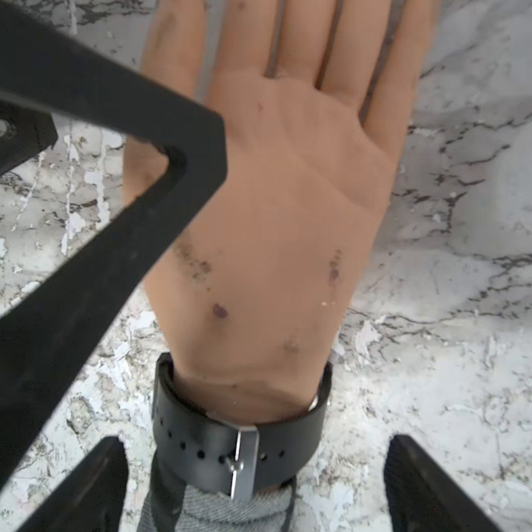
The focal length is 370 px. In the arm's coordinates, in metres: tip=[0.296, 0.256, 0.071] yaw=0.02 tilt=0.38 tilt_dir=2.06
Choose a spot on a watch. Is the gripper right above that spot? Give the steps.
Watch: pixel (230, 459)
Spot straight below the gripper: (258, 422)
Gap right in the picture ≈ -0.008 m
Gap up in the picture ≈ -0.010 m
Picture right, in the arm's axes = (cos(yaw), sin(yaw)) = (cos(0.02), sin(0.02)) = (1.000, 0.020)
Picture up, in the arm's axes = (-sin(yaw), cos(yaw)) = (-0.020, 1.000)
Move = gap right × picture right + gap up × picture up = -0.008 × (1.000, 0.020) + (-0.010) × (-0.020, 1.000) = (-0.008, -0.010) m
Target = tip + move = (0.296, 0.256) + (-0.008, -0.010) = (0.288, 0.246) m
Length of the move = √((-0.008)² + (-0.010)²) = 0.013 m
Lined up (within 0.02 m)? 0.013 < 0.02, so yes
